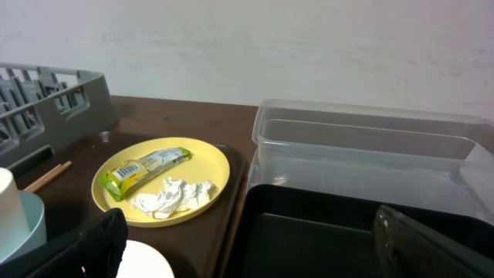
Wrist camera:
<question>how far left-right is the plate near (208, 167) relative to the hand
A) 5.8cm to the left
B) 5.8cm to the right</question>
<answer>A</answer>
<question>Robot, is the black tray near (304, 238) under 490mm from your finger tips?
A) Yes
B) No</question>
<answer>A</answer>
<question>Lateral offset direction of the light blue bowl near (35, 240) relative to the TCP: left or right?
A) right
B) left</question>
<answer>B</answer>
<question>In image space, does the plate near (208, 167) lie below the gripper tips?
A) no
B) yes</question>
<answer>A</answer>
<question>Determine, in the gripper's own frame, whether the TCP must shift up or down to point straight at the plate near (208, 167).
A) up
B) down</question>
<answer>B</answer>
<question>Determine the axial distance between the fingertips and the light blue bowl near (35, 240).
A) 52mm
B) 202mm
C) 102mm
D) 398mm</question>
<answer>C</answer>
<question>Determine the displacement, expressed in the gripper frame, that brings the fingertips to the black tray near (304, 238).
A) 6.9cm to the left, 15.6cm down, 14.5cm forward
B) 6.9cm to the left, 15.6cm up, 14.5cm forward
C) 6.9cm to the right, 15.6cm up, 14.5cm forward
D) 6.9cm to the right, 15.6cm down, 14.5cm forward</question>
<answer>D</answer>
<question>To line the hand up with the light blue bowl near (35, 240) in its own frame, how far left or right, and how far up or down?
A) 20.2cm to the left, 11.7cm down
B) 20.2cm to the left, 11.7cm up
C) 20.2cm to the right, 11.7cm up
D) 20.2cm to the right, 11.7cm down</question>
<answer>A</answer>
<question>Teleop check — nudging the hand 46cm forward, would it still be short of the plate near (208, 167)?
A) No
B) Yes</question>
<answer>A</answer>
